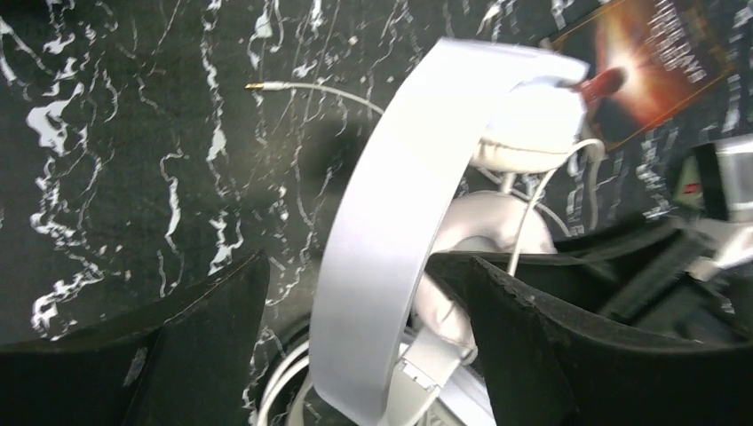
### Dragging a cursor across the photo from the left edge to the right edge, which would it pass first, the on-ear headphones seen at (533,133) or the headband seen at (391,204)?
the headband

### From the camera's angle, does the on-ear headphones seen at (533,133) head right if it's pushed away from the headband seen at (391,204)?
yes

